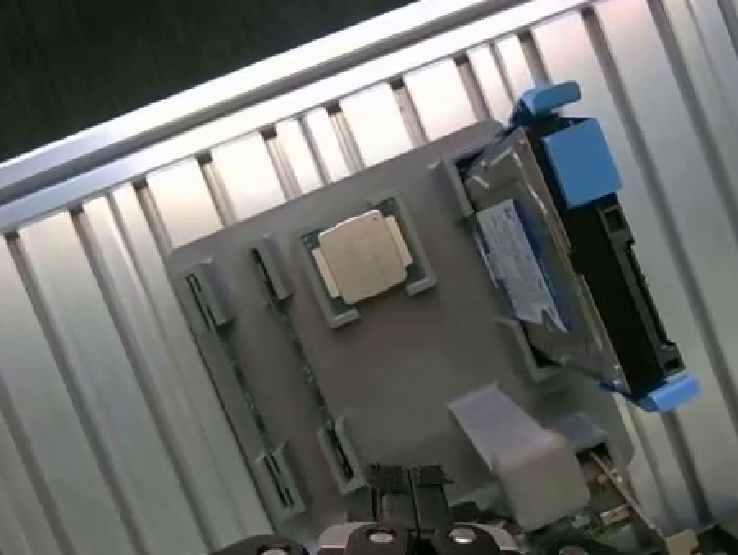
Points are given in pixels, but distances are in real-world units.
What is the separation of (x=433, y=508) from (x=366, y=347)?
24.4 cm

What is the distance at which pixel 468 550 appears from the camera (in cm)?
10.1

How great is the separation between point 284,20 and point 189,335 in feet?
3.229

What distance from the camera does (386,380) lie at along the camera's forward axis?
1.210ft

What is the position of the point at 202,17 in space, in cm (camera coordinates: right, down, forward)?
(-31.1, -48.6, 121.3)

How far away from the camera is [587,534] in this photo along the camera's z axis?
0.297m

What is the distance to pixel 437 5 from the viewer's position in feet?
1.233

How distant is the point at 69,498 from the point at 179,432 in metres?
0.074

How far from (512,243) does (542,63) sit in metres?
0.148

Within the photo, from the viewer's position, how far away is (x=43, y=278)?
37.5cm

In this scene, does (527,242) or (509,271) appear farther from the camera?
(509,271)

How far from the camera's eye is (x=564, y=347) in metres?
0.276

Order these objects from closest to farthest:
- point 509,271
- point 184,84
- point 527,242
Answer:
point 527,242
point 509,271
point 184,84

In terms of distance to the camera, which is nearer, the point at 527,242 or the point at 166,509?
the point at 527,242

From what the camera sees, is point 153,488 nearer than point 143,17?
Yes

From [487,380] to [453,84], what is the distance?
0.173 meters

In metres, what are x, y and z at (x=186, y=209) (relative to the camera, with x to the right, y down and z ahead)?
(-0.105, -0.039, 0.375)

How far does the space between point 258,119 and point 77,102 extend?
3.245 feet

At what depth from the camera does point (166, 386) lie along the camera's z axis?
37.7 cm

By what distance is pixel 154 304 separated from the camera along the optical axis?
0.376 meters

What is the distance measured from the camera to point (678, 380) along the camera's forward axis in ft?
0.706

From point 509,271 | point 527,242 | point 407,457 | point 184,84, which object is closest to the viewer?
point 527,242

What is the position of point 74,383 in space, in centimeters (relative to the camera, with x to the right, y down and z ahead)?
(-17.1, 6.2, 37.6)
